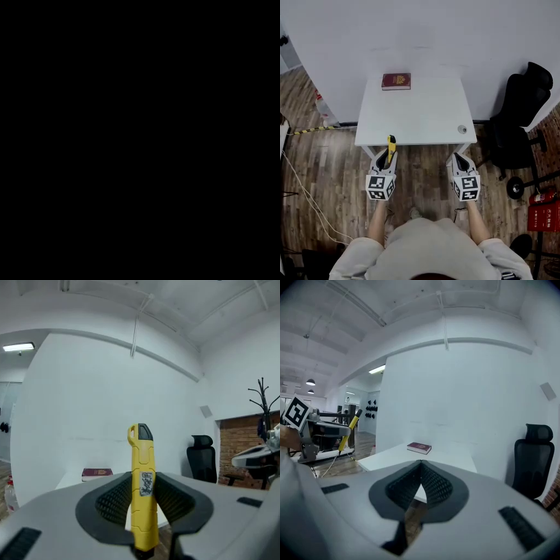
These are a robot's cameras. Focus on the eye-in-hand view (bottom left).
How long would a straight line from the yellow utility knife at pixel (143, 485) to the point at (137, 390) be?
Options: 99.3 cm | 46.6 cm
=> 99.3 cm
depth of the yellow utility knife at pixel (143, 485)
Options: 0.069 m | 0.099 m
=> 0.099 m
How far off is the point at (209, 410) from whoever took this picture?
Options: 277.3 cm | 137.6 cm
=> 137.6 cm
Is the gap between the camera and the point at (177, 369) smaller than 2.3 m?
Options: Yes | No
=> Yes
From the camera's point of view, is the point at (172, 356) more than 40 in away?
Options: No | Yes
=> Yes
